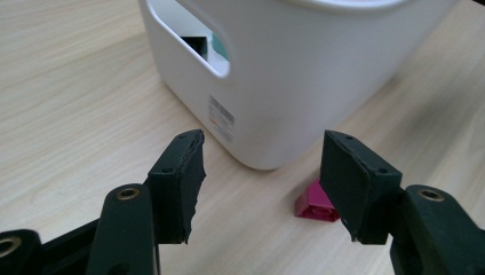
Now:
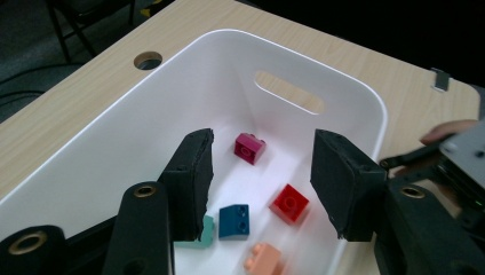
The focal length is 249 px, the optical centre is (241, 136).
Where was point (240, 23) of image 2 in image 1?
out of view
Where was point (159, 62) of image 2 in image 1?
out of view
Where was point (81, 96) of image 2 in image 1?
out of view
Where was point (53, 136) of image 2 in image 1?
out of view
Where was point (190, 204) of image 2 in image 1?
on the gripper
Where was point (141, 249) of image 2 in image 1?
on the gripper
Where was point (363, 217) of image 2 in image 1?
on the gripper
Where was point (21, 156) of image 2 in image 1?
out of view
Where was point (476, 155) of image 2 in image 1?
out of view
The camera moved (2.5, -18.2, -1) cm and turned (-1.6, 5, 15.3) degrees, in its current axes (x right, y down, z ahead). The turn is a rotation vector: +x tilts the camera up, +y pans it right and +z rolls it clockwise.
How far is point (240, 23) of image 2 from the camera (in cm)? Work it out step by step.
Same point in image 1: out of view, so can't triangulate
Estimated depth ≈ 50.1 cm
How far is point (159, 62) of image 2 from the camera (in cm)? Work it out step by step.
Same point in image 1: out of view, so can't triangulate
Estimated depth ≈ 44.4 cm
